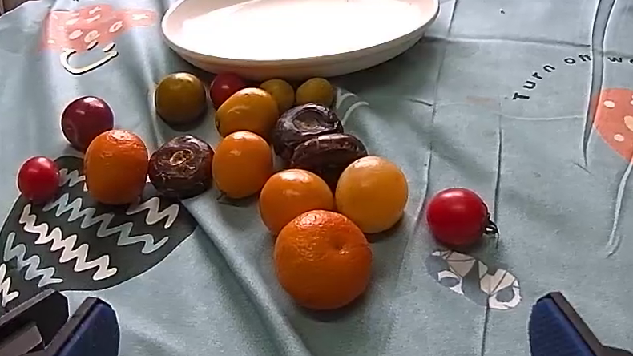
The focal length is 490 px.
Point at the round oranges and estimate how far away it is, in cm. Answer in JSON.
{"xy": [324, 260], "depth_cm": 20.7}
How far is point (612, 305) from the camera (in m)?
0.193
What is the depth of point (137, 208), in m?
0.285
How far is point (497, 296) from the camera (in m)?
0.214
